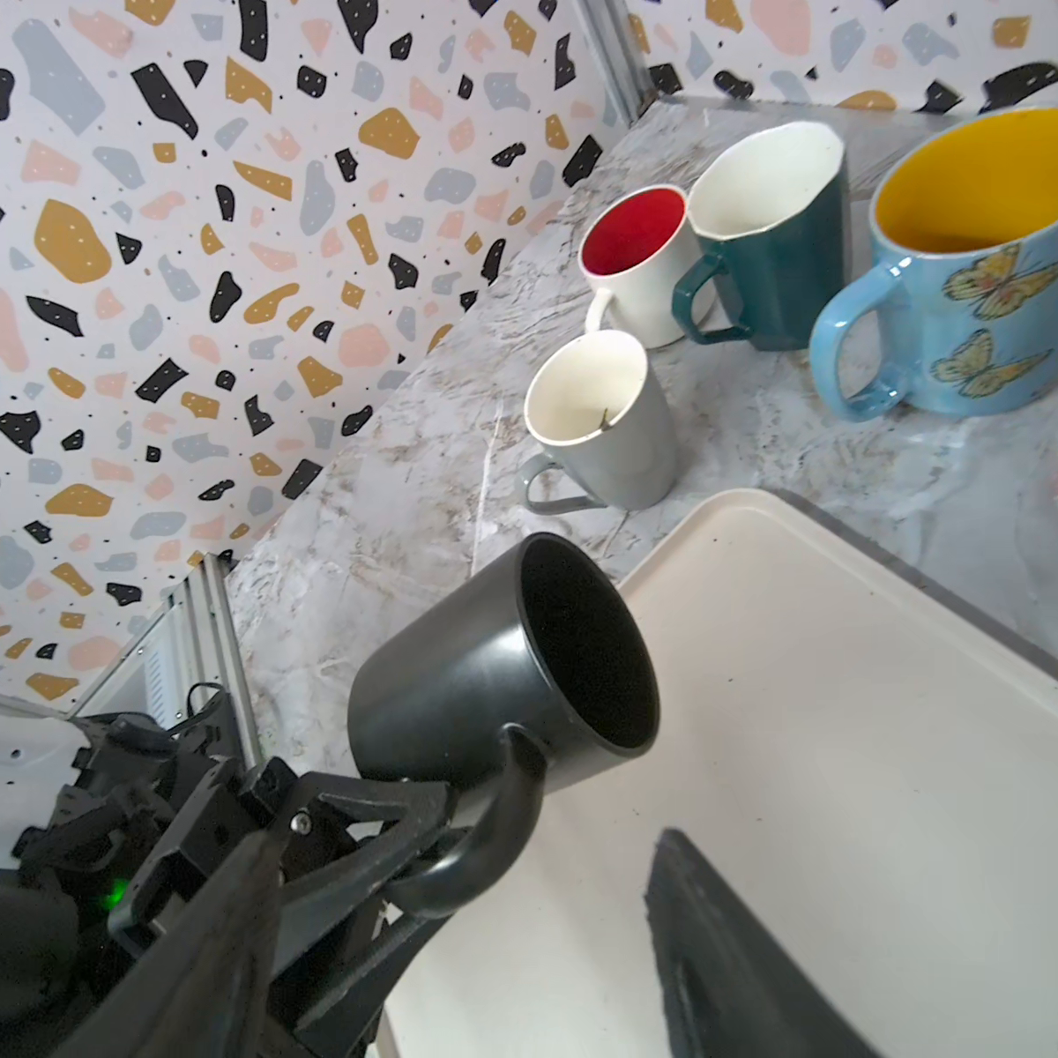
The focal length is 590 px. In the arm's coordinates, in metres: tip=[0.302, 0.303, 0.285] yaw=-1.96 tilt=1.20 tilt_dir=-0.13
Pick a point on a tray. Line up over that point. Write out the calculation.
Tray: at (1015, 887)
Going straight down, the gripper lands at: (774, 958)
Offset right in the picture ≈ 0.097 m
Offset up in the picture ≈ 0.018 m
Picture right, in the arm's axes = (cos(yaw), sin(yaw)) = (cos(-1.96), sin(-1.96)) = (-0.379, -0.925)
Picture up, in the arm's axes = (-sin(yaw), cos(yaw)) = (0.925, -0.379)
Move = offset right × picture right + offset up × picture up = 0.097 × (-0.379, -0.925) + 0.018 × (0.925, -0.379) = (-0.020, -0.097) m
Target = tip + move = (0.302, 0.303) + (-0.020, -0.097) = (0.282, 0.206) m
Distance to move = √((-0.020)² + (-0.097)²) = 0.099 m
Lined up before the move (within 0.02 m)? 0.099 ≥ 0.02, so no
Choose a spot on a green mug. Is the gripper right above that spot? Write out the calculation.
Green mug: at (762, 170)
Going straight down, the gripper lands at: (774, 958)
Offset right in the picture ≈ 0.126 m (measured parallel to the ground, though from here the point appears left of the landing spot)
Offset up in the picture ≈ 0.367 m
Picture right, in the arm's axes = (cos(yaw), sin(yaw)) = (cos(-1.96), sin(-1.96)) = (-0.379, -0.925)
Picture up, in the arm's axes = (-sin(yaw), cos(yaw)) = (0.925, -0.379)
Move = offset right × picture right + offset up × picture up = 0.126 × (-0.379, -0.925) + 0.367 × (0.925, -0.379) = (0.292, -0.256) m
Target = tip + move = (0.302, 0.303) + (0.292, -0.256) = (0.594, 0.047) m
Distance to move = √(0.292² + (-0.256)²) = 0.388 m
Lined up (within 0.02 m)? 0.388 ≥ 0.02, so no
